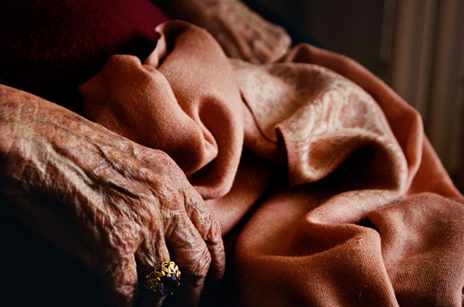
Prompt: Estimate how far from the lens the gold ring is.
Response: It's 29.3 cm away.

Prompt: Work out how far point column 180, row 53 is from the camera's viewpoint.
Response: 37.3 cm.

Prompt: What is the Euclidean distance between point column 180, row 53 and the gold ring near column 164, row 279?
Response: About 14.8 cm.

